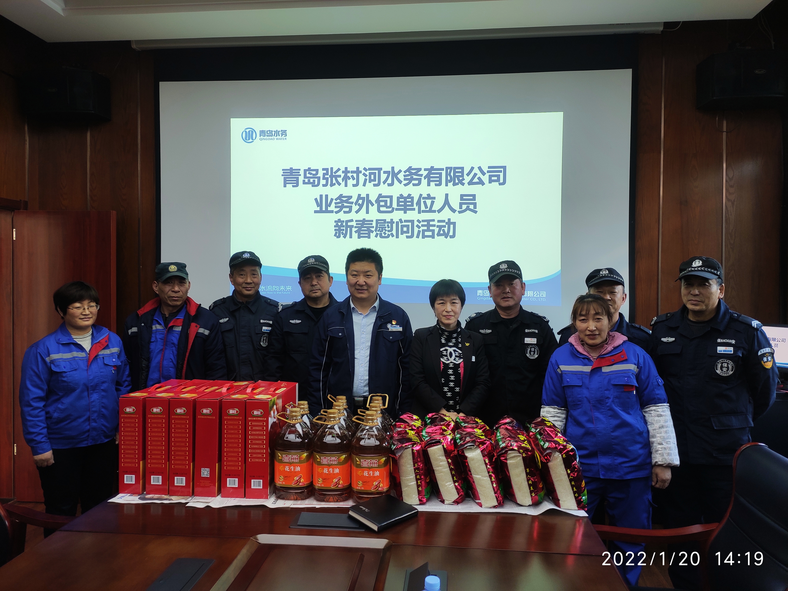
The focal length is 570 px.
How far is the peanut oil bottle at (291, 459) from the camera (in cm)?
225.2
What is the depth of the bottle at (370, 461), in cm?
222.2
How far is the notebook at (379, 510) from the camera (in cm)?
204.0
